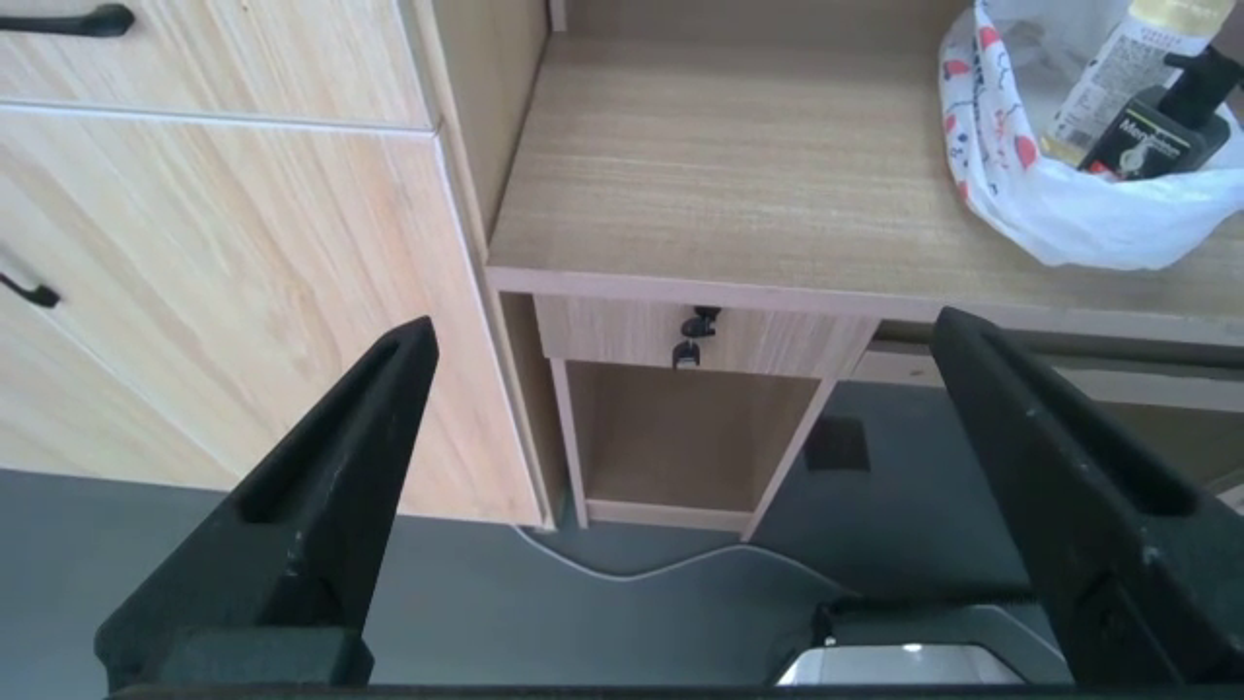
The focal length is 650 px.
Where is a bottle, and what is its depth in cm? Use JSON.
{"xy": [1169, 133], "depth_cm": 43.5}
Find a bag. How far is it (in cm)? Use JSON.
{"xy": [1081, 220], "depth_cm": 43.5}
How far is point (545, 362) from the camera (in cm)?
74.1
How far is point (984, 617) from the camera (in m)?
0.996
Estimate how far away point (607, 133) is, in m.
0.555
